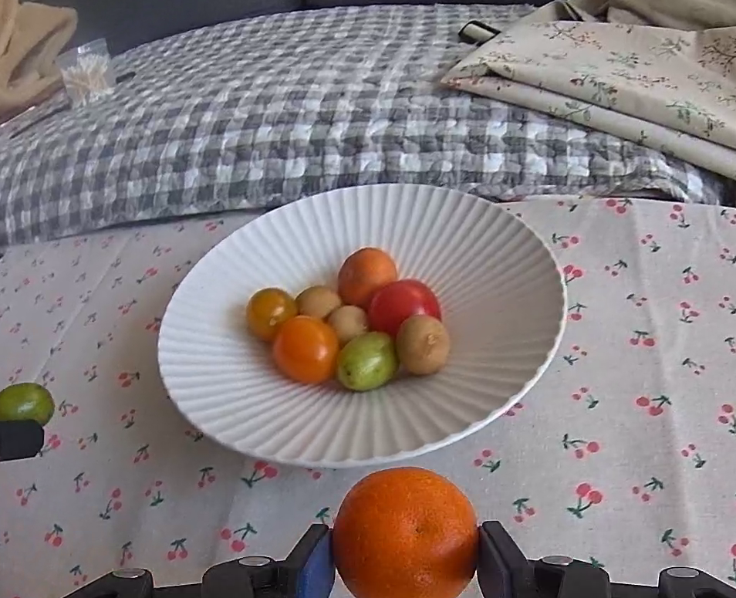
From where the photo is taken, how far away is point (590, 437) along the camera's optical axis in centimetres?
25.4

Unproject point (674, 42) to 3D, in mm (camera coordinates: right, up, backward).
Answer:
(294, 270, -476)

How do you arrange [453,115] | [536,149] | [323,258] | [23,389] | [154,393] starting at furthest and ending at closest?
[453,115] → [536,149] → [323,258] → [154,393] → [23,389]

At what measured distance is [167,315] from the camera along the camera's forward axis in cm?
31.0

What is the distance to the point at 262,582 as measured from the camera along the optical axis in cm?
8.9

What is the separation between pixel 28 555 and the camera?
0.253 meters

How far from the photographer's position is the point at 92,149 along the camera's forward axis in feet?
1.699

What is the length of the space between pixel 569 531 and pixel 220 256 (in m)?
0.255

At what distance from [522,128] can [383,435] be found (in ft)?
0.928

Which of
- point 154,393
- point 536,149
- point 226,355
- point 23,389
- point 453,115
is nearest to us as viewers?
point 23,389

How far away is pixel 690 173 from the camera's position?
37.1 centimetres

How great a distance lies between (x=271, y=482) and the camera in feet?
0.875

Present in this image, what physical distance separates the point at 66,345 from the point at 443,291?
27.4cm

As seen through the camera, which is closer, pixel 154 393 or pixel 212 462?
pixel 212 462

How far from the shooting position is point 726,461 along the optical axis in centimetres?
22.6

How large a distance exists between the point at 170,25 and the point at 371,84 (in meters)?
0.621

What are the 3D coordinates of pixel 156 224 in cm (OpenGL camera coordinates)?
(-18.7, 7.1, -48.7)

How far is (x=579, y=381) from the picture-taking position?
28.2 cm

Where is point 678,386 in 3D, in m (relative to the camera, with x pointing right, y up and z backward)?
(0.161, -0.041, -0.266)

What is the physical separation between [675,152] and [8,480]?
0.509 meters

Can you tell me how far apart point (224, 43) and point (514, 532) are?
767 mm

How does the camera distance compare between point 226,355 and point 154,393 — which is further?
point 154,393
